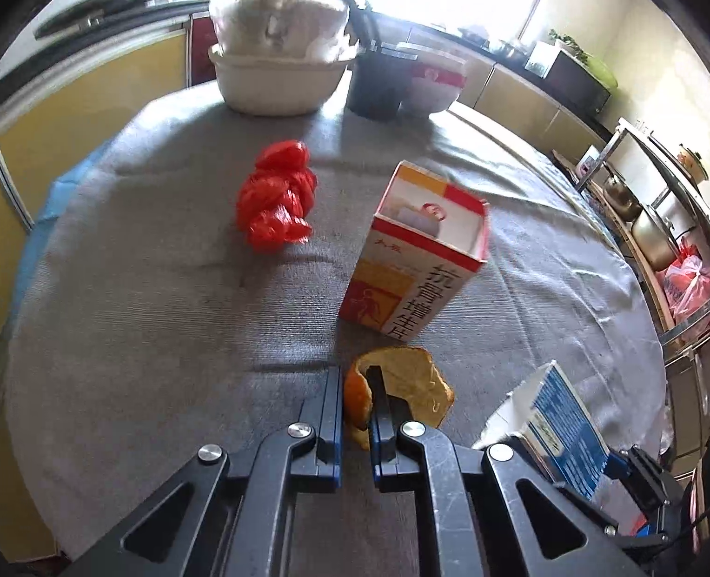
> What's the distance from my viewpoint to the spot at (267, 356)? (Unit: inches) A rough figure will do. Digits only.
6
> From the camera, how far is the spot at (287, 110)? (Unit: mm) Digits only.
281
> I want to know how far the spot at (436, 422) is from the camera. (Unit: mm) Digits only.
114
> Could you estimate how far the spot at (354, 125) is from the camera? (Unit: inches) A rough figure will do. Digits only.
12
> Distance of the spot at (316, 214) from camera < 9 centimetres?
Nope
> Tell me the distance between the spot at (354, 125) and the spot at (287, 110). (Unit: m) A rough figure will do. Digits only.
0.08
